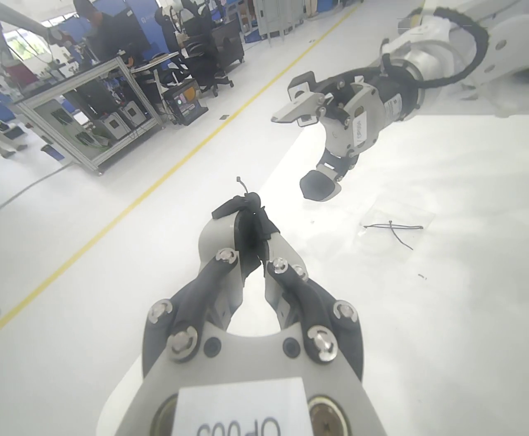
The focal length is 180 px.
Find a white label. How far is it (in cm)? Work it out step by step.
Pixel: (269, 408)
Edges: (176, 406), (307, 406)
Span in the image = 307 - 176 = 131 px
Physical span ≈ 3.4 cm
Distance from the camera = focal length * physical span / span in the image = 180 * 3.4 / 131 = 4.7 cm
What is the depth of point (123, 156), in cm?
272.1
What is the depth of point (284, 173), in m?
0.561
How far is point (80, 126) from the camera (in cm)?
230.3
